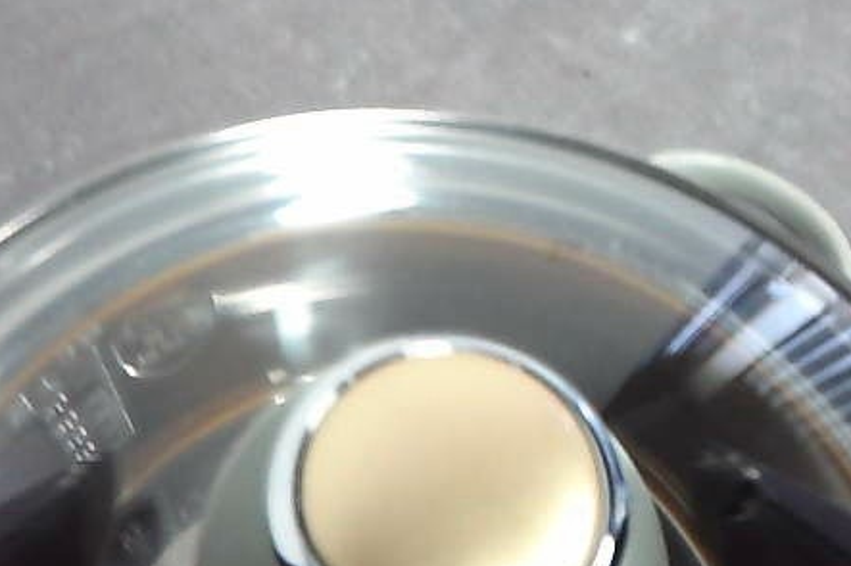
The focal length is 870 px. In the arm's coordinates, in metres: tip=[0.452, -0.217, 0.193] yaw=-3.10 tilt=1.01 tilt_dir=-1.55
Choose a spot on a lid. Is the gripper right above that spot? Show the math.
Lid: pixel (68, 390)
Where the gripper would land: (407, 476)
Offset right in the image ≈ -0.073 m
Offset up in the image ≈ 0.041 m
Image right, in the arm's axes = (cos(yaw), sin(yaw)) = (cos(-3.10), sin(-3.10)) = (-0.999, -0.042)
Image up, in the arm's axes = (-sin(yaw), cos(yaw)) = (0.042, -0.999)
Move = offset right · image right + offset up · image up = -0.073 · (-0.999, -0.042) + 0.041 · (0.042, -0.999) = (0.075, -0.038) m
Target = tip + move = (0.452, -0.217) + (0.075, -0.038) = (0.527, -0.255) m
Distance to move = √(0.075² + (-0.038)²) = 0.084 m
Lined up (within 0.02 m)? 0.084 ≥ 0.02, so no
